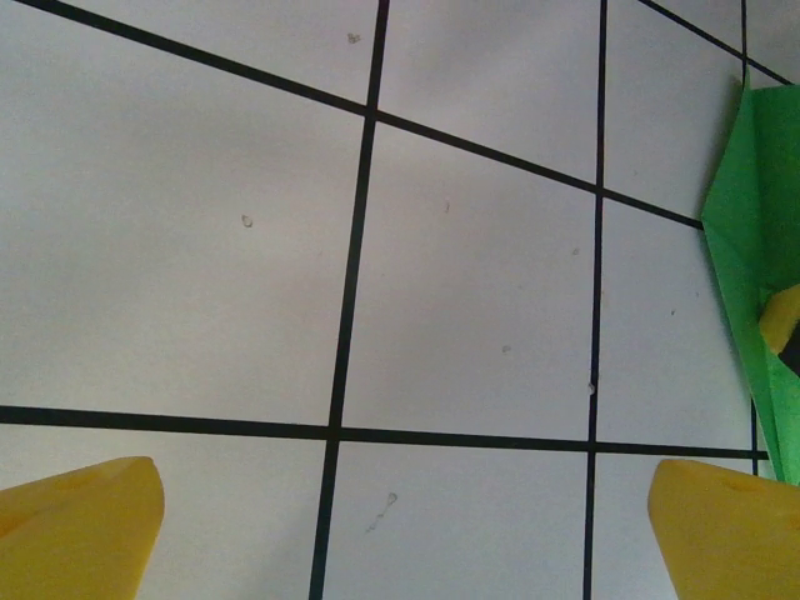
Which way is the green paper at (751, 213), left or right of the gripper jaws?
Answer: I'd say right.
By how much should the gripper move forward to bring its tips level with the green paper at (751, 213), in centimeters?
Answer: That'd be 16.7 centimeters.
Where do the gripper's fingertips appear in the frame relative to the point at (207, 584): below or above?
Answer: In the frame, the gripper's fingertips are above the point at (207, 584).
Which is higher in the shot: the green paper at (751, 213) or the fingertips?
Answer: In the shot, the green paper at (751, 213) appears higher than the fingertips.
